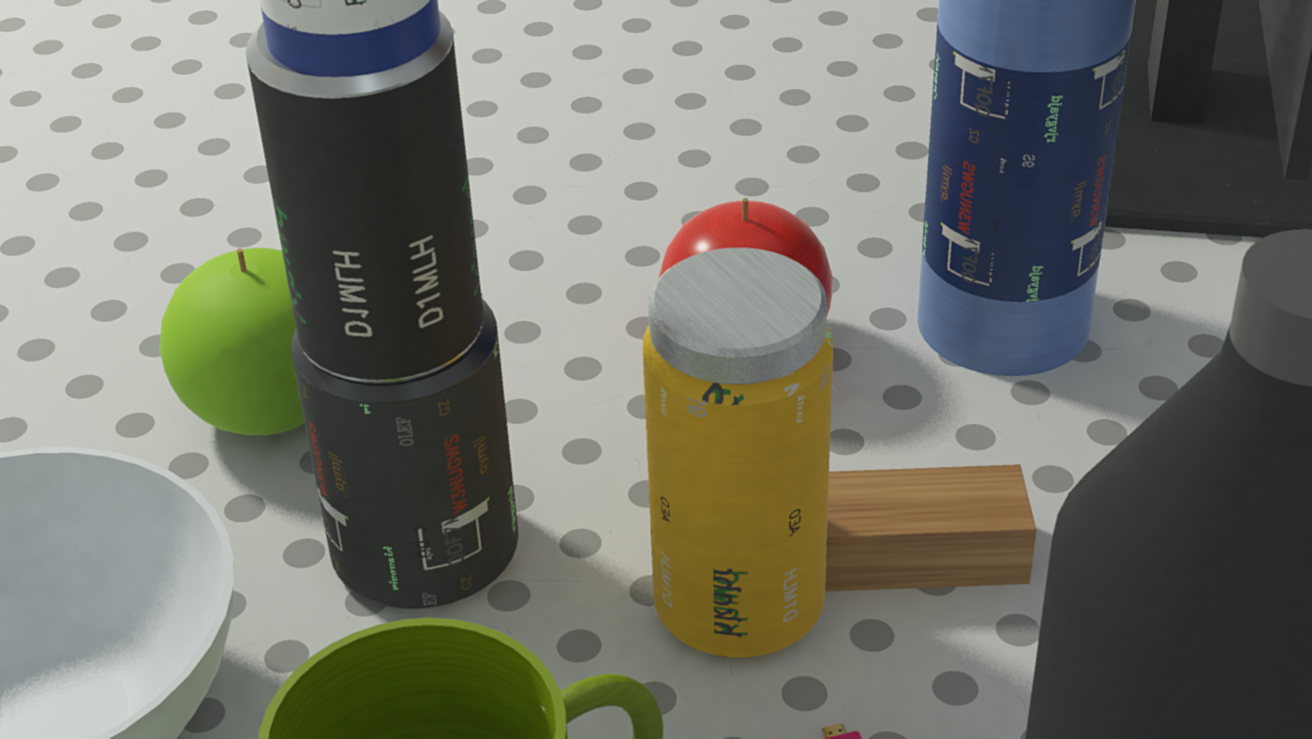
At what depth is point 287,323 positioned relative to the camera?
787mm

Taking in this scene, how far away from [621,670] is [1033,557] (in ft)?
0.526

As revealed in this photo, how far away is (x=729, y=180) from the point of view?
96.9 cm

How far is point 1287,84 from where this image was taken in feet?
2.411

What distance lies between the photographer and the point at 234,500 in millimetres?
800

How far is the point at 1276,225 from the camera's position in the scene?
912 mm

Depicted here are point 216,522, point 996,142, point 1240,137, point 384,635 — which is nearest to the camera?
point 384,635

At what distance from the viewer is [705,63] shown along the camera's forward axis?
3.469 ft

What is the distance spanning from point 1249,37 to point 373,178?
59.2cm

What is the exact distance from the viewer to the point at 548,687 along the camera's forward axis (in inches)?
23.11

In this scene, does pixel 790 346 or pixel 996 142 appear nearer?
pixel 790 346

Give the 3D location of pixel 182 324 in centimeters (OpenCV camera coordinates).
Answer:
(-19.0, -1.8, 79.1)

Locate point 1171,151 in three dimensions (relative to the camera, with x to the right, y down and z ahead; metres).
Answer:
(0.251, -0.106, 0.959)

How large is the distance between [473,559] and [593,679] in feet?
0.473

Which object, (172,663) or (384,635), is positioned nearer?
(384,635)

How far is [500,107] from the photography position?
3.375ft

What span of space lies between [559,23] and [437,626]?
557mm
